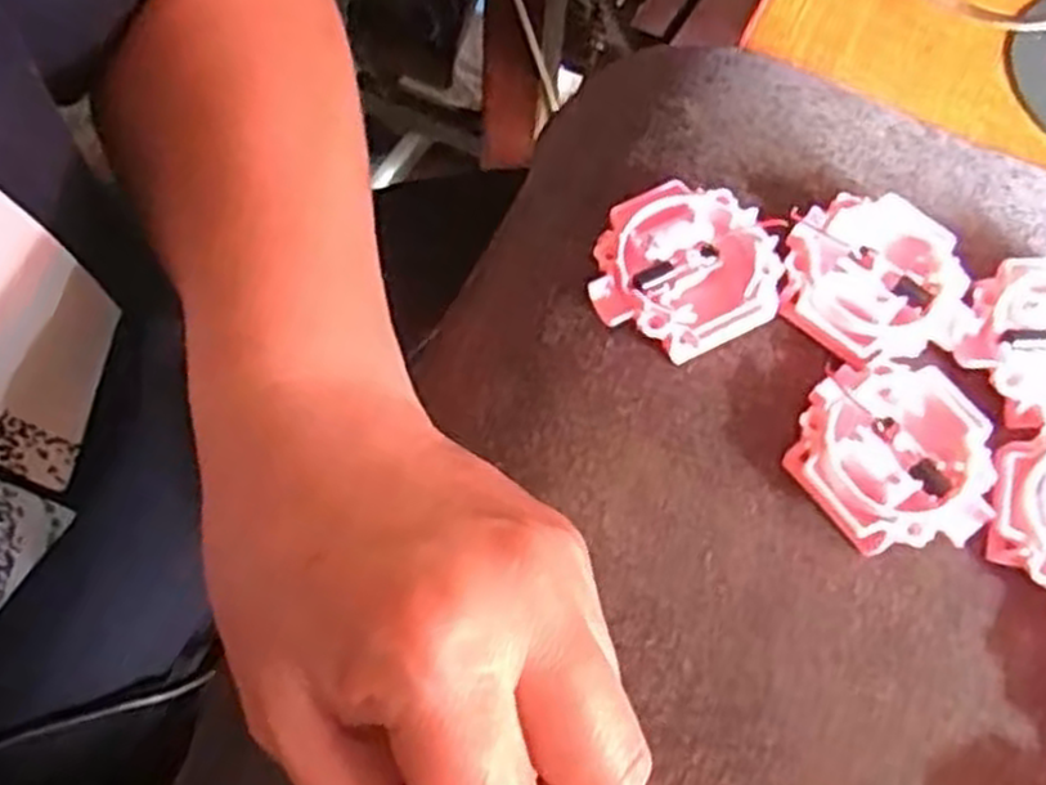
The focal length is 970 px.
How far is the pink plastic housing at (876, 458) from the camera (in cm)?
27.1
